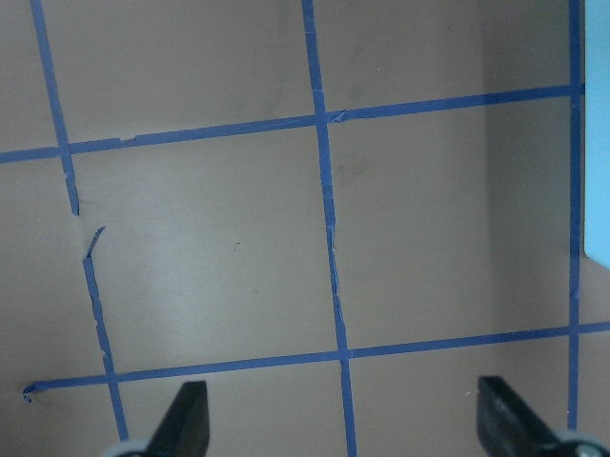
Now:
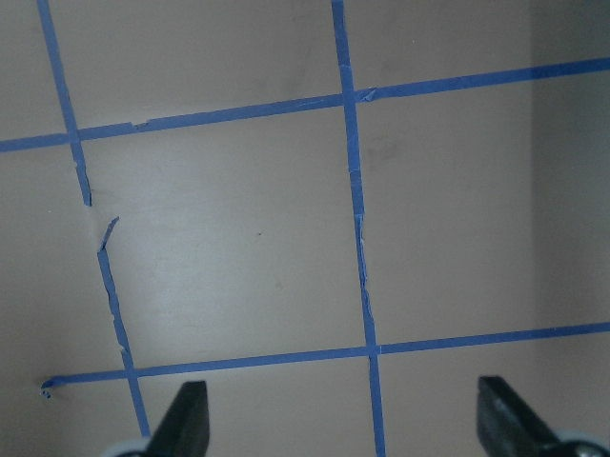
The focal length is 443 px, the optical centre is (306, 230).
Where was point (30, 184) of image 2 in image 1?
[21, 194]
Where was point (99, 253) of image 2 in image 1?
[85, 261]
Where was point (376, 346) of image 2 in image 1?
[348, 350]
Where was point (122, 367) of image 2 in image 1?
[103, 372]
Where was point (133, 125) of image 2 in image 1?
[121, 140]
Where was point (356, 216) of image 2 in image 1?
[328, 227]
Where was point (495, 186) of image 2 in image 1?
[454, 200]
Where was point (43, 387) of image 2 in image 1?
[25, 391]
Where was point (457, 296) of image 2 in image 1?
[421, 302]
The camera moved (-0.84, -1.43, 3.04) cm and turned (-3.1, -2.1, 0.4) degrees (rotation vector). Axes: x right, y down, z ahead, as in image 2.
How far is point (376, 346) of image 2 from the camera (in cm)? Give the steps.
In image 1: (348, 350)
Lens distortion: small
Corrected for the turn = (348, 350) rotated by (3.1, 2.1, -0.4) degrees = (365, 325)
Parallax in y = 325 − 346 = -21 px
Pixels from centre = 325 − 230 = 95 px
Depth = (focal length × move down − pixels from centre × move ahead) ÷ parallax = (443 × (-1.43) − 95 × 3.04) ÷ (-21) = (-633.49 − 288.8) ÷ (-21) = -922.29 ÷ (-21) = 43.9 cm
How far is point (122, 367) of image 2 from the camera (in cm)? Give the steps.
In image 1: (103, 372)
Lens distortion: small
Corrected for the turn = (103, 372) rotated by (3.1, 2.1, -0.4) degrees = (126, 345)
Parallax in y = 345 − 367 = -22 px
Pixels from centre = 345 − 230 = 115 px
Depth = (focal length × move down − pixels from centre × move ahead) ÷ parallax = (443 × (-1.43) − 115 × 3.04) ÷ (-22) = (-633.49 − 349.6) ÷ (-22) = -983.09 ÷ (-22) = 44.7 cm
